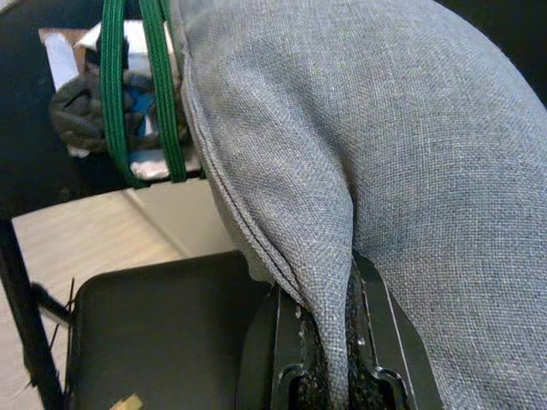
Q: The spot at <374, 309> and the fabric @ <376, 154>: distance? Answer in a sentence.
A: The real-world distance between the spot at <374, 309> and the fabric @ <376, 154> is approximately 1.8 inches.
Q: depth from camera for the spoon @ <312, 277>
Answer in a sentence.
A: I'd need a view that shows the spoon, and this one doesn't.
